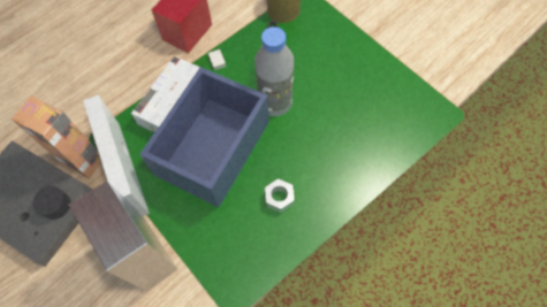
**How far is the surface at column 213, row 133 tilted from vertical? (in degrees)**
90

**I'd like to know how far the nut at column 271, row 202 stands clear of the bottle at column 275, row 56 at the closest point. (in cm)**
11.6

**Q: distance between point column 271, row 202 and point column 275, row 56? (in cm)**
19.8

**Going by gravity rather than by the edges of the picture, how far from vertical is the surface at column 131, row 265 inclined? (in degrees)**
0

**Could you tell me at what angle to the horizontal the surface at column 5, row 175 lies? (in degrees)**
0

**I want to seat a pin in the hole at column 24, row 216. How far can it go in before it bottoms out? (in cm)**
1.6

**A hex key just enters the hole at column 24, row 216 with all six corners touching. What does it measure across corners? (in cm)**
1.4

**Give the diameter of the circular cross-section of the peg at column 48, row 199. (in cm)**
4.3

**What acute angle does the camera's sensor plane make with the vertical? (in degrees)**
64

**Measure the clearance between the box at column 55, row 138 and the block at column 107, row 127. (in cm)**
1.4

